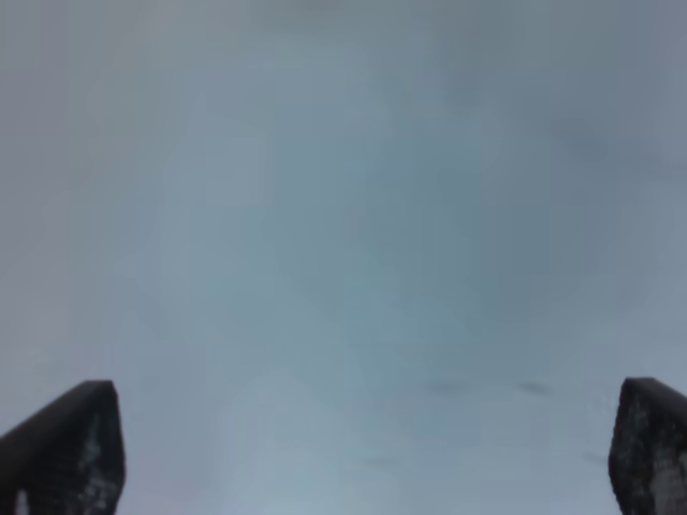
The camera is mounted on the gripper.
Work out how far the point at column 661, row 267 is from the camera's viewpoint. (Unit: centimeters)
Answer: Estimated at 22.6 cm.
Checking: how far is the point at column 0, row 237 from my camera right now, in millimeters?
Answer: Around 240 mm.
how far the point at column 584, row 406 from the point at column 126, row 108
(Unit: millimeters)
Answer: Estimated: 193 mm.
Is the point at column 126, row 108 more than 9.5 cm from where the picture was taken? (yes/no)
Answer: yes
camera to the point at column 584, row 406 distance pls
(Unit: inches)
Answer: It's 9.3 in away.
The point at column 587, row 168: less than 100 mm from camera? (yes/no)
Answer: no
